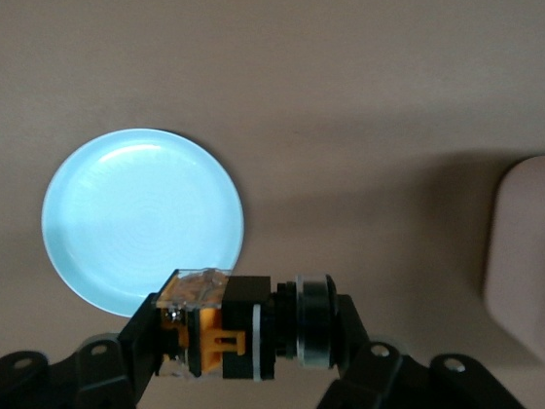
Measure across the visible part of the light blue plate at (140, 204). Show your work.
True size ≈ 18.2 cm
Edge pixels: (49, 257), (226, 174)
Apparent size = √((226 − 49)² + (257 − 174)²) = 195 px
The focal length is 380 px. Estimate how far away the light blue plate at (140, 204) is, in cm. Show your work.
Distance from the camera = focal length × true size / apparent size = 380 × 18.2 / 195 = 35.5 cm
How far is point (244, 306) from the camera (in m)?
0.130
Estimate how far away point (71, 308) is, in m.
0.375
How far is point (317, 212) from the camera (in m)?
0.394
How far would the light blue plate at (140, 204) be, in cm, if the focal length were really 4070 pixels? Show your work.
Distance from the camera = focal length × true size / apparent size = 4070 × 18.2 / 195 = 379.9 cm
